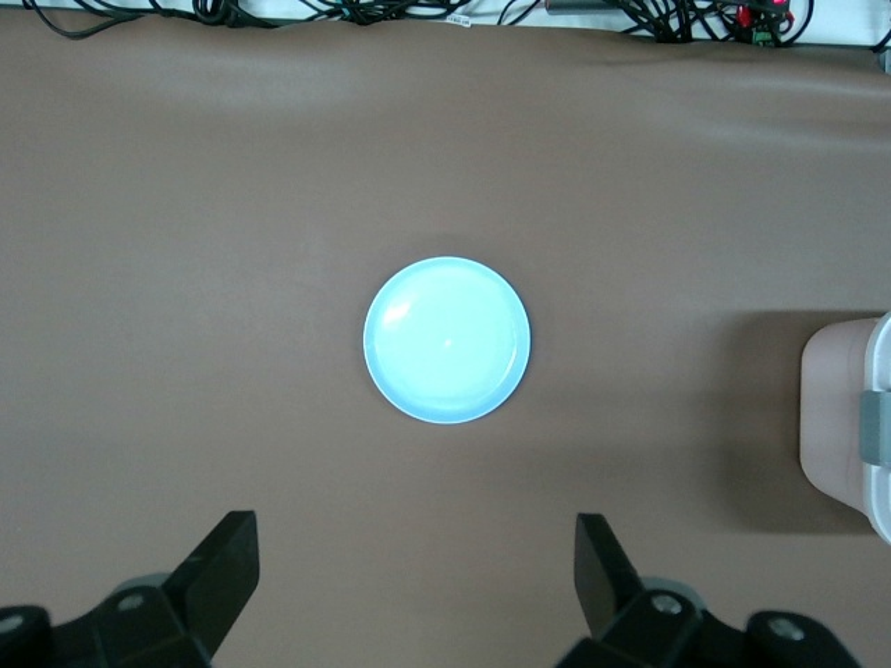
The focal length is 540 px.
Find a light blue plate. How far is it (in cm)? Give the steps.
Position in the image: (447, 323)
Edge pixels: (364, 340), (529, 340)
Apparent span = 529 - 364 = 165 px
True span ≈ 18.5 cm
Distance from the camera = focal length * true span / apparent span = 540 * 18.5 / 165 = 60.5 cm
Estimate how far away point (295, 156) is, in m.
0.62
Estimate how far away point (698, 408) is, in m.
0.62
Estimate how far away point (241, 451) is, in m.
0.62
